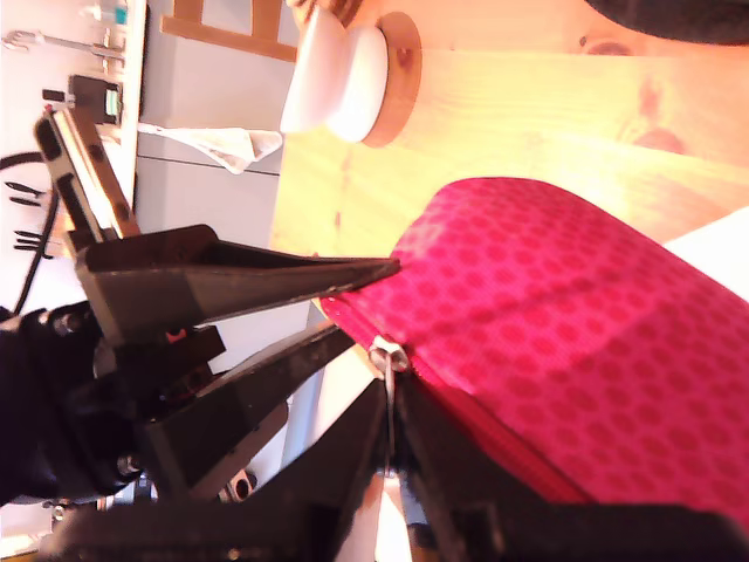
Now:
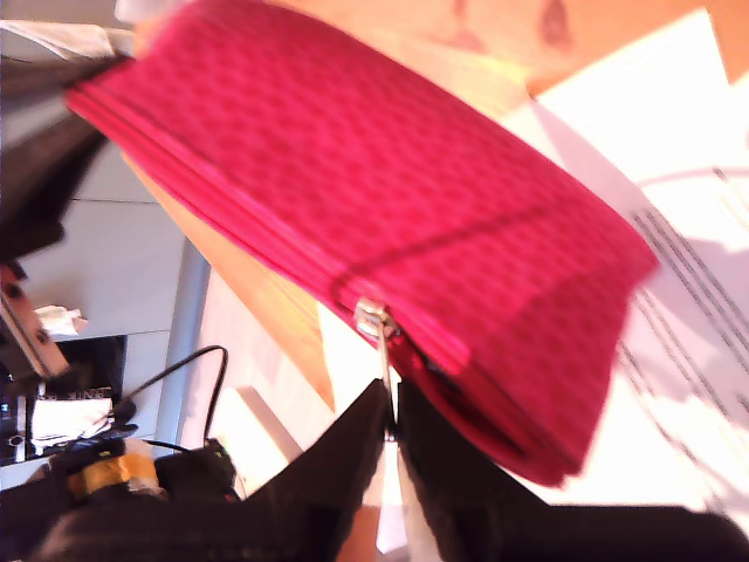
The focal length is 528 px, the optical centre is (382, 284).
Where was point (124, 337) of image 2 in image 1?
hidden
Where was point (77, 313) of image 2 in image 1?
hidden
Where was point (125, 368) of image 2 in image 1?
hidden
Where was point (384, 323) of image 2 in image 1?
moved
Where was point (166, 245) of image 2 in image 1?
[296, 319]
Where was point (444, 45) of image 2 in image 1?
[651, 146]
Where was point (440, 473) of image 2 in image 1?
on the gripper
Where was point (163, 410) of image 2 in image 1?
hidden
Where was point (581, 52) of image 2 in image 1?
out of view
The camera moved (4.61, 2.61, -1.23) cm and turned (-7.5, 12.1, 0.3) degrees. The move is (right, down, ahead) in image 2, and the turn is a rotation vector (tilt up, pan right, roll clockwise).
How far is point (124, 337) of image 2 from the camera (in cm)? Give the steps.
Same point in image 1: hidden, so can't triangulate
Estimated depth ~ 283.7 cm
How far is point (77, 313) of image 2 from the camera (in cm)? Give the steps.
Same point in image 1: hidden, so can't triangulate
Estimated depth ~ 258.5 cm
